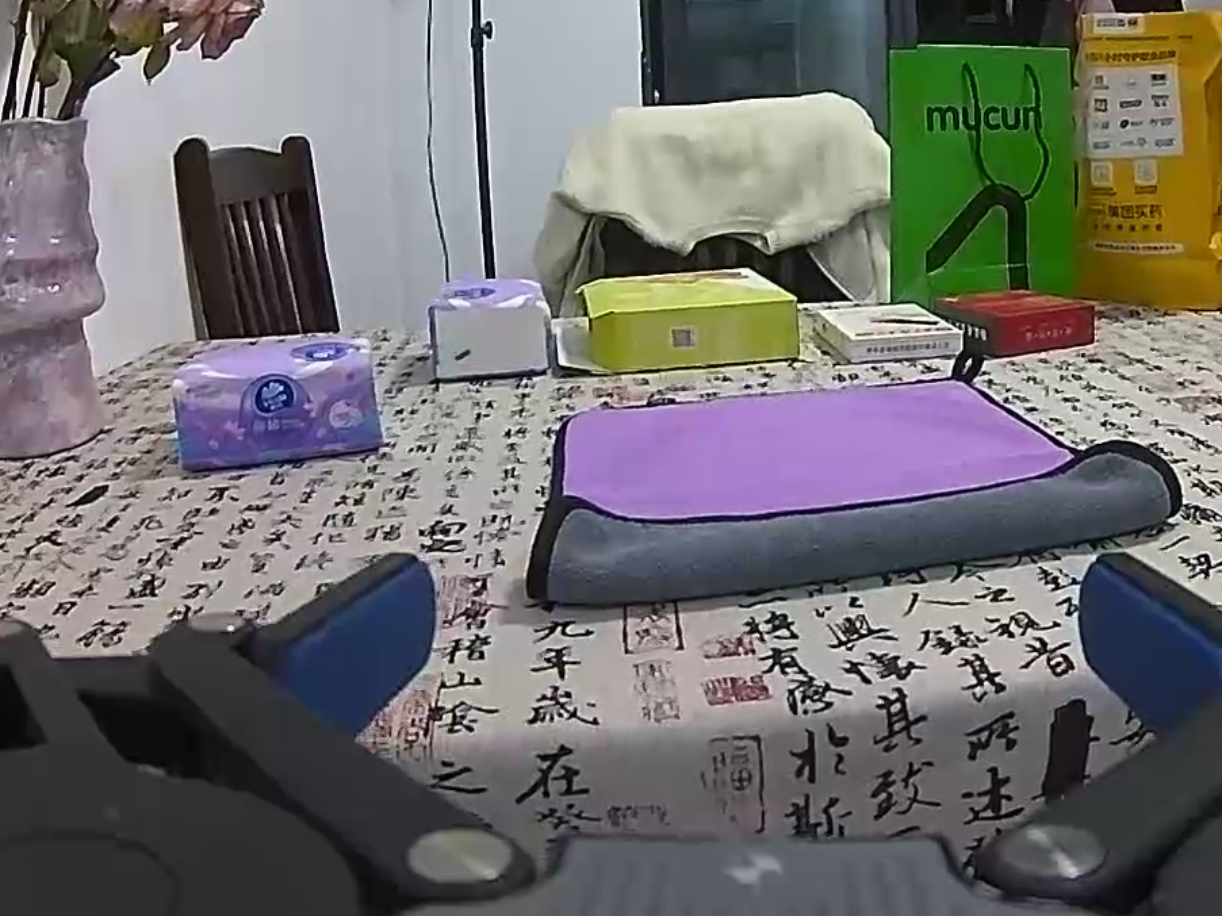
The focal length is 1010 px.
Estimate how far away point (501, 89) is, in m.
2.239
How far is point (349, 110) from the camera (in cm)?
182.9
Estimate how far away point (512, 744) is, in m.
0.306
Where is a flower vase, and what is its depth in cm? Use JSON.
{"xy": [23, 291], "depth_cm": 57.2}
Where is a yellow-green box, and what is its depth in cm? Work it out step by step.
Location: (692, 319)
Opposite edges: (576, 328), (797, 315)
Size in the image = sqrt((797 - 576)^2 + (328 - 315)^2) = 221 px
Actual size ≈ 18.2 cm
Distance from the camera = focal length * actual size / size in the image = 1010 * 18.2 / 221 = 83.2 cm
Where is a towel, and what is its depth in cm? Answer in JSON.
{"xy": [835, 479], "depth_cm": 53.7}
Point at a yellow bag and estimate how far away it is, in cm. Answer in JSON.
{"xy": [1167, 156], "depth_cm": 96.8}
